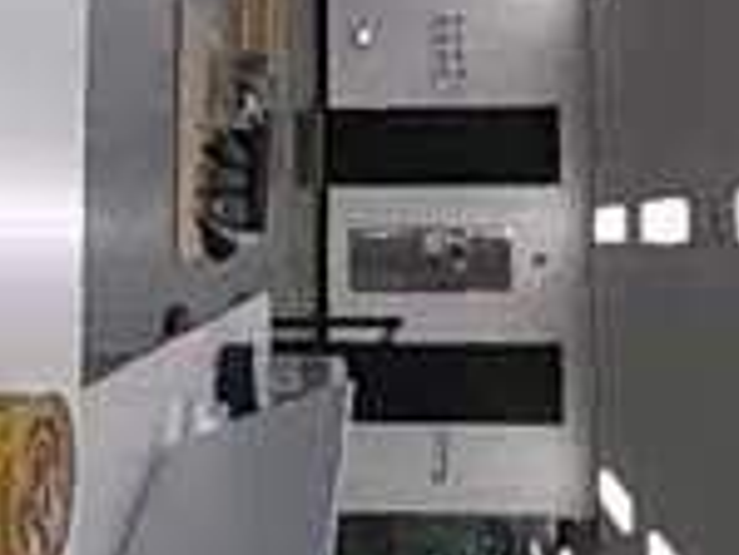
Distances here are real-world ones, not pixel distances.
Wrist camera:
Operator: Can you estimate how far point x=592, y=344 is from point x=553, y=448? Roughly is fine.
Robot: ~4 ft
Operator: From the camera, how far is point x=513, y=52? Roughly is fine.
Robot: ~36 ft
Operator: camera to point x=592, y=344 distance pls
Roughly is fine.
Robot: ~36 ft
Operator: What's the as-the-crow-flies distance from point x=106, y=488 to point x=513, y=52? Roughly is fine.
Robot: ~34 ft
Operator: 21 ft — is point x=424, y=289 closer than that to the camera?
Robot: No
